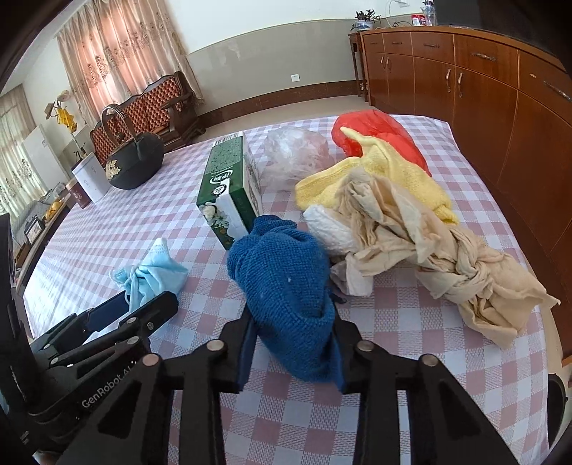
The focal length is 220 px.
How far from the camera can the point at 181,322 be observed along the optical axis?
14.4cm

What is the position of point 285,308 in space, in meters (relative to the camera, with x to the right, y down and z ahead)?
(-0.001, 0.026, 0.091)

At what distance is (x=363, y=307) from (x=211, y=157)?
18.4cm

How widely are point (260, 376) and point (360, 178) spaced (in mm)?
118

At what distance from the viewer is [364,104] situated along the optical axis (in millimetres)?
1719

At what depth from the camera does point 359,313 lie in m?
0.120

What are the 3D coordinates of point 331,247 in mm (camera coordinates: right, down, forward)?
(23, 1, 114)

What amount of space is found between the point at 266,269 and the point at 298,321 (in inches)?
1.09

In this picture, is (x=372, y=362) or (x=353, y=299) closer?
(x=372, y=362)

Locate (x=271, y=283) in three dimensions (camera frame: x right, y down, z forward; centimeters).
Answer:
(-0.8, 1.6, 9.6)

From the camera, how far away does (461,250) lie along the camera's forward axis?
82 mm

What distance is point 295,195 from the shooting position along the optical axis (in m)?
0.183

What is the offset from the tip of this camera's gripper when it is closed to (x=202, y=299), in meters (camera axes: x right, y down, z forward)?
(-0.066, 0.004, 0.024)

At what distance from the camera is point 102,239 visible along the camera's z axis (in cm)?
27.3

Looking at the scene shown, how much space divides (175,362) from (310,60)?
260.5 cm

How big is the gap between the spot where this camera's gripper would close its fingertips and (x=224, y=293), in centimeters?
5.3

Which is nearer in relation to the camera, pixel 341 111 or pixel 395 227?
pixel 395 227

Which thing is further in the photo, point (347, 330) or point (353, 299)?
point (353, 299)

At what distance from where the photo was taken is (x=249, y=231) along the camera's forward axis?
16.4cm

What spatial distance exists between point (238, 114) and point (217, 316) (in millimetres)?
2594

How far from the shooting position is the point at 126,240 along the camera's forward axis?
0.243m

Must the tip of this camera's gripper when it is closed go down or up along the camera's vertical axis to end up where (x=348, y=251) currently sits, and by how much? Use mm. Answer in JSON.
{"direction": "up", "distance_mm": 34}

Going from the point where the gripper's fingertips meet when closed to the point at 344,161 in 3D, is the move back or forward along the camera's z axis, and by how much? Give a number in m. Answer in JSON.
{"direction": "forward", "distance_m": 0.032}

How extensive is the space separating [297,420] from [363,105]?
2280 millimetres

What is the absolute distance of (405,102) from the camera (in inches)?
42.82

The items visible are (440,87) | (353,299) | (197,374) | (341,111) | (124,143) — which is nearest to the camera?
(197,374)

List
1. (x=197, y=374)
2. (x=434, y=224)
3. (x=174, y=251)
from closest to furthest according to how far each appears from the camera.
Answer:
(x=197, y=374), (x=434, y=224), (x=174, y=251)
